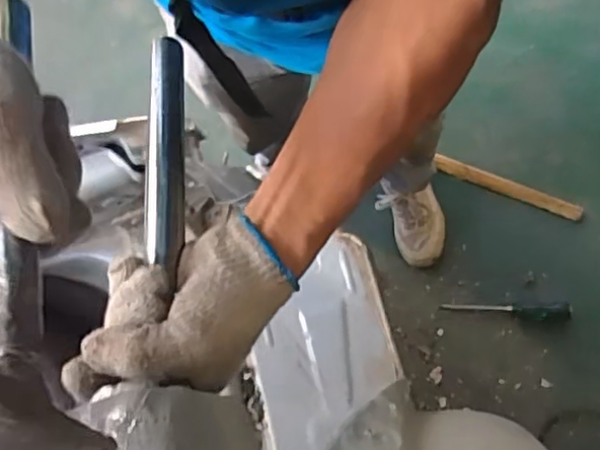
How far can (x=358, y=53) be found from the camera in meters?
0.400

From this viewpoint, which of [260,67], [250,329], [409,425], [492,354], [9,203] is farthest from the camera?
[492,354]

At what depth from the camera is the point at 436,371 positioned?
127.5cm

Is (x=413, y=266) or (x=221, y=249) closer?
(x=221, y=249)

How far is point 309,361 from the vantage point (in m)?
0.840

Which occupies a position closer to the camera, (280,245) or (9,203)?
(9,203)

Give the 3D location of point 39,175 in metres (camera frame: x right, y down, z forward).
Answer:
(-0.114, -0.022, 0.293)

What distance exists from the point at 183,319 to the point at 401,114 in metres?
0.177

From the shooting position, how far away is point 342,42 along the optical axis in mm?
415

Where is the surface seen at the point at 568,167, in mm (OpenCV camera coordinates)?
(588, -125, 1316)

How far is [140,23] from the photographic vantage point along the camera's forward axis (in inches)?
67.33

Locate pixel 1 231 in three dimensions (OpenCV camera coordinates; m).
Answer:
(-0.131, 0.003, 0.298)

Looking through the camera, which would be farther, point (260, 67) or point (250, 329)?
point (260, 67)

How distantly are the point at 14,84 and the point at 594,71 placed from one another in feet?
4.508

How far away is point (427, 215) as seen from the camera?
1.308 meters

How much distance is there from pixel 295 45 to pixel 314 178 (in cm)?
21.5

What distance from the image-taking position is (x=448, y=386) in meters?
1.270

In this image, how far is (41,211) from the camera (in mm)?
286

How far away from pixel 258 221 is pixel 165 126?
0.120 m

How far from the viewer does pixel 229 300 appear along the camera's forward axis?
14.84 inches

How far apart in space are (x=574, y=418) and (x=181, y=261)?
1042 mm

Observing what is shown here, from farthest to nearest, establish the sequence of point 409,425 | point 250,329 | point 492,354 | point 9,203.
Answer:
1. point 492,354
2. point 409,425
3. point 250,329
4. point 9,203

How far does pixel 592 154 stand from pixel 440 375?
1.927 feet
